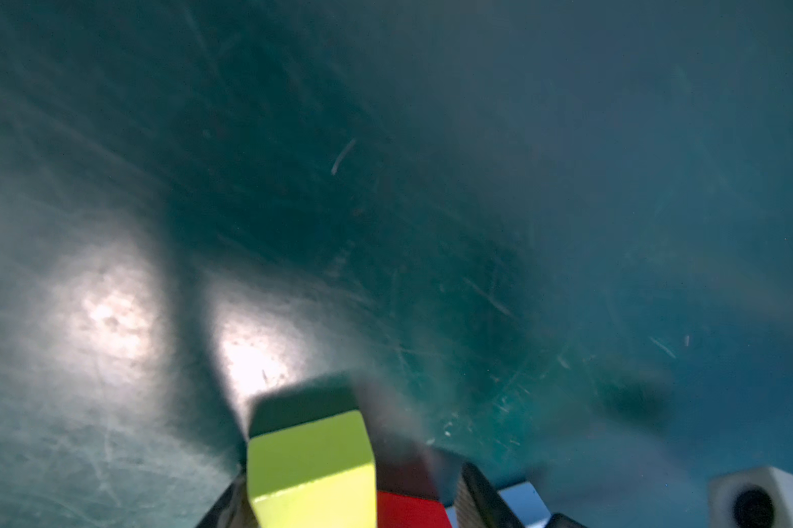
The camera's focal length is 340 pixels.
Suppose both were swapped for identical balls at the same spots. Which ball would appear tinier, the lime block seen at (313,475) or the wedge seen at (411,522)?
the wedge

Does the wedge seen at (411,522) fall short of being as far from the camera as the lime block seen at (313,475)?
no

